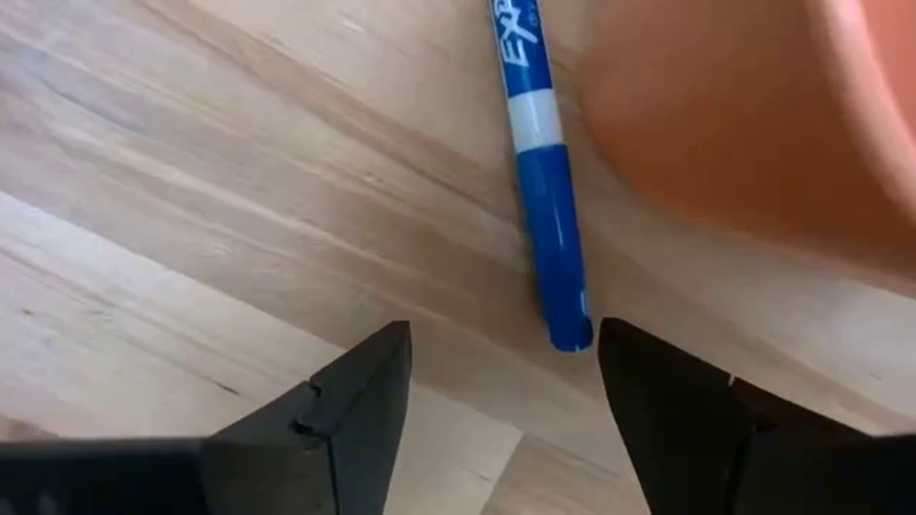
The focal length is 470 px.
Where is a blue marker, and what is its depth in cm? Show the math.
Pixel: (541, 155)
Opposite edges: (520, 178), (568, 170)
Size in pixels = √((568 - 520)² + (178 - 170)²) = 49 px
Real size ≈ 1.1 cm
Depth = focal length × real size / size in pixels = 470 × 1.1 / 49 = 10.6 cm
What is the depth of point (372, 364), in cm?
8.1
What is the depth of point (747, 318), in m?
0.128
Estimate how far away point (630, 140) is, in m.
0.097
